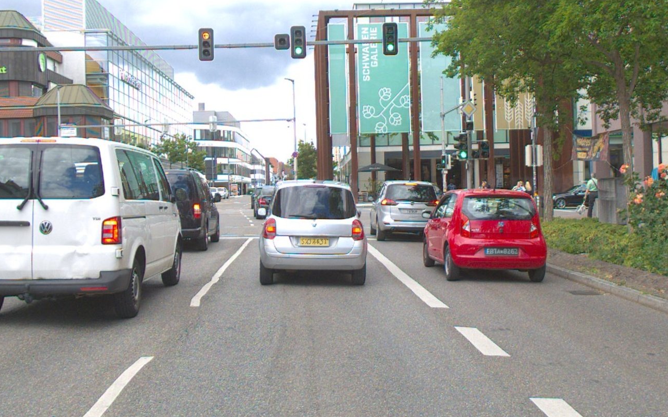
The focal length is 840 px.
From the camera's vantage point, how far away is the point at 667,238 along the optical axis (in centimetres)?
1272

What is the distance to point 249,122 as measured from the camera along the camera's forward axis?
2290 inches

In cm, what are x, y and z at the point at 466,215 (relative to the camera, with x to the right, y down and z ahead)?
(213, 10, 1341)

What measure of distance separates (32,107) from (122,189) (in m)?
61.0

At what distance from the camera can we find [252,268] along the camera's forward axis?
15390 millimetres

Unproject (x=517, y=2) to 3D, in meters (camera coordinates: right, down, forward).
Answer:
(3.77, -4.04, 17.07)

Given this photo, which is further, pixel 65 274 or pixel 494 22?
pixel 494 22

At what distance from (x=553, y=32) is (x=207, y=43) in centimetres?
1415

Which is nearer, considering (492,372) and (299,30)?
(492,372)

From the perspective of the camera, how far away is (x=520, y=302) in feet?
36.5

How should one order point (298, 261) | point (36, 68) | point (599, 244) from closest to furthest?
point (298, 261), point (599, 244), point (36, 68)

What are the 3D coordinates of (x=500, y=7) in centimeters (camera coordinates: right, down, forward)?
(361, -417, 1802)

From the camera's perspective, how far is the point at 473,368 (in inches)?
275

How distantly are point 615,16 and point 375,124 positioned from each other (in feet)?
144

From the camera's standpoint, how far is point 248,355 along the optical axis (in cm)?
758

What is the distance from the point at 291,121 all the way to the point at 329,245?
4650 centimetres

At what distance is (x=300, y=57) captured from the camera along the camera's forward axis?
2759 centimetres

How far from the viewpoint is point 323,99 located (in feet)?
189

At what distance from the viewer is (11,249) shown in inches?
345

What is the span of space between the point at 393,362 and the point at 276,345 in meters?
1.27

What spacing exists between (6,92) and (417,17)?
35916 millimetres

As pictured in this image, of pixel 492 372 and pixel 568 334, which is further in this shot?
pixel 568 334

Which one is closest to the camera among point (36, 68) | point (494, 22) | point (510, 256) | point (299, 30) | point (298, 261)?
point (298, 261)
